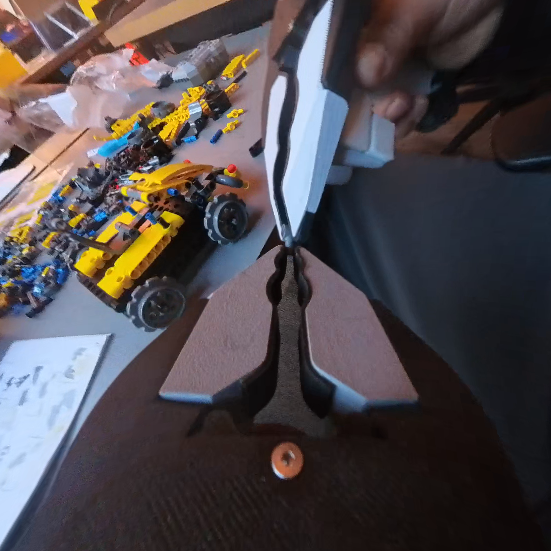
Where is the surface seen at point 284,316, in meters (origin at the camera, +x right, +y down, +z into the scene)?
(0.007, 0.029, 0.187)

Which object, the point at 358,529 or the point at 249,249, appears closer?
the point at 358,529

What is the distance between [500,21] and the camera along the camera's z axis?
0.14m

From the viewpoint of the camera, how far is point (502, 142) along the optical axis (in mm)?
225

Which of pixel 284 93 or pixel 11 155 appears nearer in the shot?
pixel 284 93

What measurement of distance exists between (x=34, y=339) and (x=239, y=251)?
0.21 m

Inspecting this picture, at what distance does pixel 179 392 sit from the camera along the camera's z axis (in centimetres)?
6.7

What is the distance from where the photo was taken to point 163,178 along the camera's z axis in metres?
0.21

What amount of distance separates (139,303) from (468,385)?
0.22 meters

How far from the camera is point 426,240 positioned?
0.728 feet

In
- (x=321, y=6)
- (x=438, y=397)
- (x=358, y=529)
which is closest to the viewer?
(x=358, y=529)

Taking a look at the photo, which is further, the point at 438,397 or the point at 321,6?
the point at 321,6

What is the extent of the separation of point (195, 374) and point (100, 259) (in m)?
0.19

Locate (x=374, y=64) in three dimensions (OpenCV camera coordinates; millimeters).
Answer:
(45, -97, 120)

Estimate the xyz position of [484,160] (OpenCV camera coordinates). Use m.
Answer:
(0.195, -0.107, 0.237)

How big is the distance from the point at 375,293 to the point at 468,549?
20.7cm

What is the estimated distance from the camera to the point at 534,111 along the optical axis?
22.3 cm

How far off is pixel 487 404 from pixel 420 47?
21.8 centimetres

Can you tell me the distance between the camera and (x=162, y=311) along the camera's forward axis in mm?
190

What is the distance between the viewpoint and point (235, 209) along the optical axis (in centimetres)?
21.0

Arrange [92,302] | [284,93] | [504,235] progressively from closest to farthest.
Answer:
1. [284,93]
2. [504,235]
3. [92,302]

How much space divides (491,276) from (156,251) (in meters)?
0.25

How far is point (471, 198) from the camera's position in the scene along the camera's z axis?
22.2 cm
